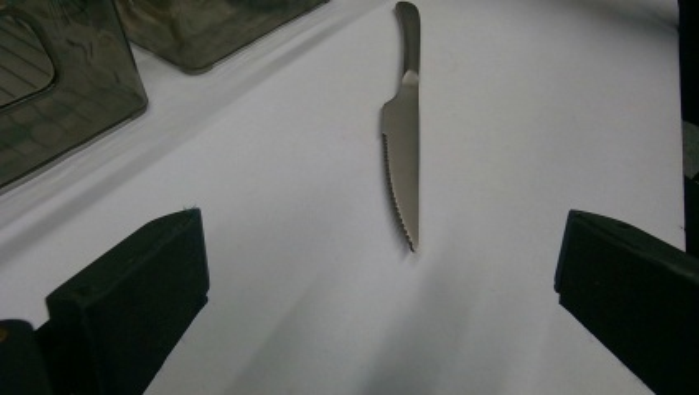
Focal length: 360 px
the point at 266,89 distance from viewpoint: 211 mm
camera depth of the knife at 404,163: 184 mm
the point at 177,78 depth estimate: 207 mm
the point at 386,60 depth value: 246 mm
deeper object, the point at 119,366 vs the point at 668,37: the point at 668,37
